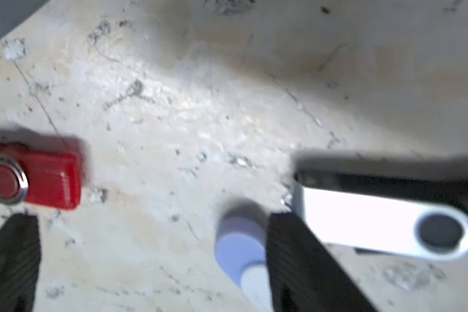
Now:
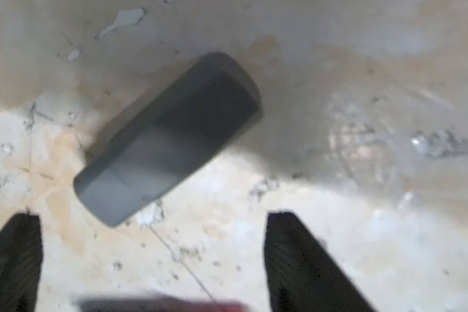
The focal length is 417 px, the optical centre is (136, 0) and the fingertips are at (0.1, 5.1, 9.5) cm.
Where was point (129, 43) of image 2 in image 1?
out of view
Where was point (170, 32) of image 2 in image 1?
out of view
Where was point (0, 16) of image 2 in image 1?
out of view
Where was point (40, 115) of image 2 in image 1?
out of view
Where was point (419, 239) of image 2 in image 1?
[209, 86]
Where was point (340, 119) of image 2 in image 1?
out of view
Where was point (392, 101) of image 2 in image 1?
out of view
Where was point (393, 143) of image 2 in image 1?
out of view
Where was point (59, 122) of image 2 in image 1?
out of view
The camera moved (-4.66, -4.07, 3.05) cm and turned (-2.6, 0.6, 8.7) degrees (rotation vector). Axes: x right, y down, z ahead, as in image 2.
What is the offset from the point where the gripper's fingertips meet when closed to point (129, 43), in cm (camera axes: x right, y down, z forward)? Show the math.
Same point in image 1: out of view, so can't triangulate
Depth ≈ 10.6 cm
Right of the camera = (x − centre x) × depth / focal length = (129 − 136) × 10.6 / 417 = -0.2 cm
Down from the camera = (y − centre y) × depth / focal length = (43 − 0) × 10.6 / 417 = 1.1 cm
Offset = (right, down, depth) − fingertips = (-0.2, 1.1, 10.6) − (0.1, 5.1, 9.5) = (-0.3, -4.0, 1.1) cm
Between the fingers? no
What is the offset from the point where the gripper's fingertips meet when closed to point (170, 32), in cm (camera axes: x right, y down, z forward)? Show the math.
Same point in image 1: out of view, so can't triangulate
Depth ≈ 10.3 cm
Right of the camera = (x − centre x) × depth / focal length = (170 − 136) × 10.3 / 417 = 0.8 cm
Down from the camera = (y − centre y) × depth / focal length = (32 − 0) × 10.3 / 417 = 0.8 cm
Offset = (right, down, depth) − fingertips = (0.8, 0.8, 10.3) − (0.1, 5.1, 9.5) = (0.7, -4.3, 0.8) cm
Between the fingers? no
